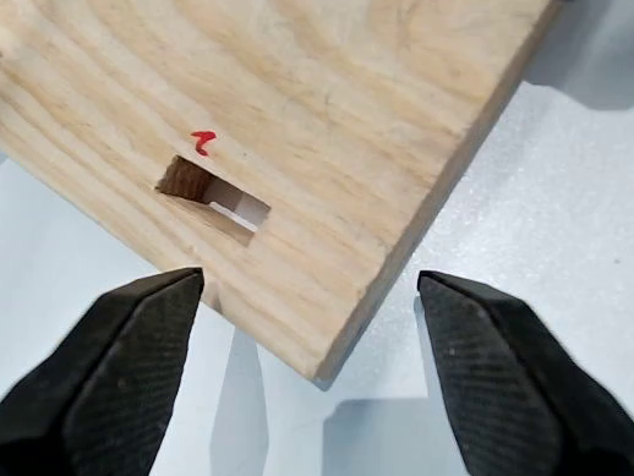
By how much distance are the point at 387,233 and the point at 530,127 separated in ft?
0.191

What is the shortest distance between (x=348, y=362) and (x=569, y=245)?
71mm

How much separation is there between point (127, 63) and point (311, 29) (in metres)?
0.063

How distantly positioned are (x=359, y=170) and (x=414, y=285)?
0.039 meters

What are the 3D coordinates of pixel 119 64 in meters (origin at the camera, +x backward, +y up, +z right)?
(-0.127, 0.057, -0.065)

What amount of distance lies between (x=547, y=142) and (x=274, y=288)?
0.089m

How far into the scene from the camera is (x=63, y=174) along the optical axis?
0.125m

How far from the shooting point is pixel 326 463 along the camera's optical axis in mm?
106

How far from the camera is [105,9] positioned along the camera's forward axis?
13.3cm

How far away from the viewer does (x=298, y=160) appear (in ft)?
0.344

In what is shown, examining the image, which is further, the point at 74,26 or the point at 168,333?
the point at 74,26

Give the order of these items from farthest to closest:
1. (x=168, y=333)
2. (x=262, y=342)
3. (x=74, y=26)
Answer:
1. (x=74, y=26)
2. (x=262, y=342)
3. (x=168, y=333)

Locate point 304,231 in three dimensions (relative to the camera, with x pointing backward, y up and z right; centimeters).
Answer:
(-10.1, 0.2, -0.4)

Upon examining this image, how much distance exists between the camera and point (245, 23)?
117mm

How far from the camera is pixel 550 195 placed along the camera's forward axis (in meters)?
0.108

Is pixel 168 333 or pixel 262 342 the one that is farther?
pixel 262 342

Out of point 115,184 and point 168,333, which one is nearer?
point 168,333

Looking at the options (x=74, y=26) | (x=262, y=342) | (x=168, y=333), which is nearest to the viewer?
(x=168, y=333)

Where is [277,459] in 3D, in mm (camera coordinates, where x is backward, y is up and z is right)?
(-109, -69, -12)

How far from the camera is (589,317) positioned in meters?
0.098

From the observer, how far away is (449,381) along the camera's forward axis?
79mm

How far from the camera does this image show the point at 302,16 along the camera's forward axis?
0.112 metres

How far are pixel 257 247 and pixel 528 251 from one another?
7.6cm
